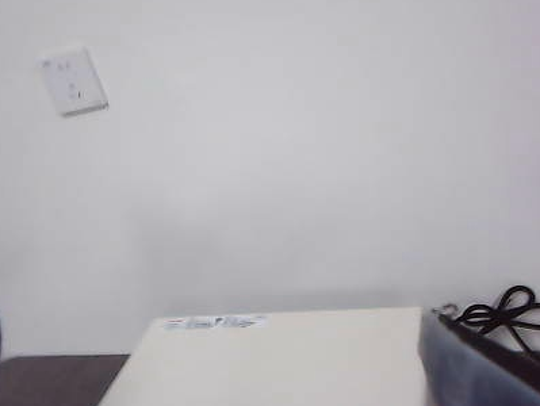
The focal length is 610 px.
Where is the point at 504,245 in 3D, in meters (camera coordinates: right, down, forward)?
(0.304, 0.056, 0.827)

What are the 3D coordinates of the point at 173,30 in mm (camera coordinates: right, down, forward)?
(-127, -229, 801)

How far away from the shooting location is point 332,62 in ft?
2.525

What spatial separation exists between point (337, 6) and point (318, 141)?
175mm

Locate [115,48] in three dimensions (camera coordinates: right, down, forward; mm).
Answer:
(-213, -215, 831)

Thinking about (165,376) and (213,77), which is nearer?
(165,376)

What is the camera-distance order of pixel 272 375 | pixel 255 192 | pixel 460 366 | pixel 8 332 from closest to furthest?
1. pixel 460 366
2. pixel 272 375
3. pixel 255 192
4. pixel 8 332

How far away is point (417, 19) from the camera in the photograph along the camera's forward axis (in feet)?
2.374

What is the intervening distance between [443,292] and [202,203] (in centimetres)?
36.9

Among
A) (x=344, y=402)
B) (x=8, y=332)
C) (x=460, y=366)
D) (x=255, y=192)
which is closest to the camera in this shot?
(x=460, y=366)

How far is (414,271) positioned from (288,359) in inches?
11.07

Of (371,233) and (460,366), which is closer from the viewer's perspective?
(460,366)

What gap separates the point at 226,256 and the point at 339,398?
386 millimetres

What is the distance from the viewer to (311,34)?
760 millimetres

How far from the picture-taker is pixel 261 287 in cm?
96.1

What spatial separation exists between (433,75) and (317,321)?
0.324 m

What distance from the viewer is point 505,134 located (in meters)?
0.760

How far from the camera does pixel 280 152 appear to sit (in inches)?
33.26

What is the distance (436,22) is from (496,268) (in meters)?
0.339

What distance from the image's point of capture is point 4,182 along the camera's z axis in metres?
0.995

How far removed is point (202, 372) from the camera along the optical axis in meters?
0.693

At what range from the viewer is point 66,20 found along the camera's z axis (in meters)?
0.830

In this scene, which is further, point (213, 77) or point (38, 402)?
point (38, 402)
